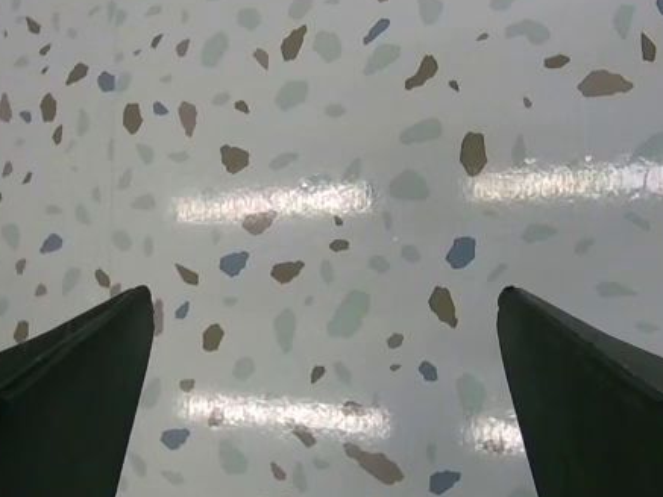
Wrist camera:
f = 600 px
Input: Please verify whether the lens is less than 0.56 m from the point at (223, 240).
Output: Yes
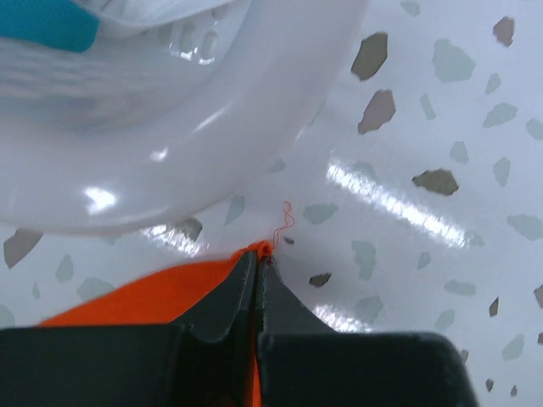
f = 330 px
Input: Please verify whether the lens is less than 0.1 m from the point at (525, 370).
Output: No
